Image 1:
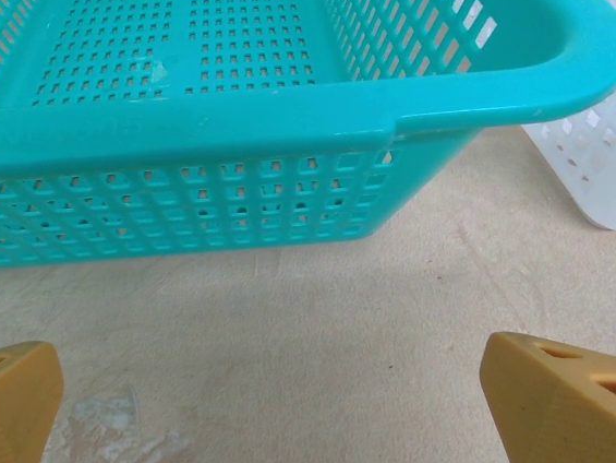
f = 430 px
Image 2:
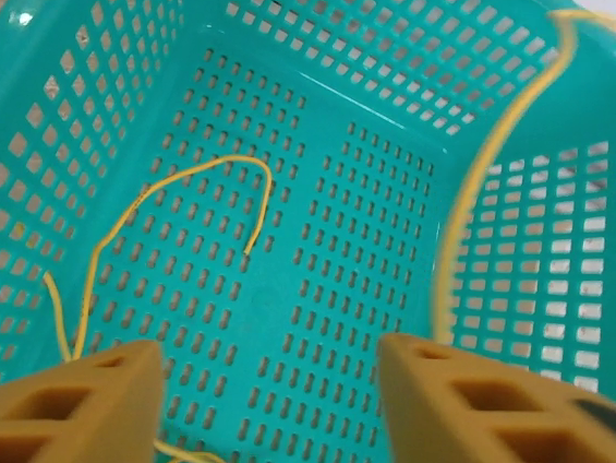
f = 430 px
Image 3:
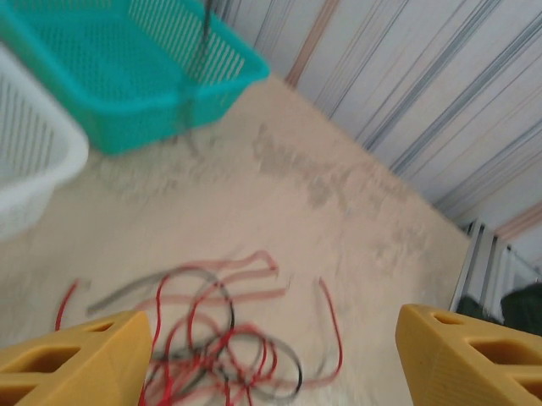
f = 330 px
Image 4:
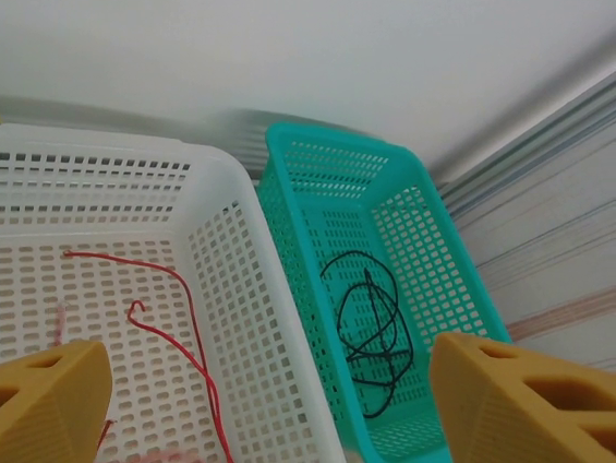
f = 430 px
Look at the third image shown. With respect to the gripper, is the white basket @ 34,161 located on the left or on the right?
Left

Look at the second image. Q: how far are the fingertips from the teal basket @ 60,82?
4.2 in

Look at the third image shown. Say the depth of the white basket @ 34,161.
11.5 in

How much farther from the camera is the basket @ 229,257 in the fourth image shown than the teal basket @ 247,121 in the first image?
12.2 in

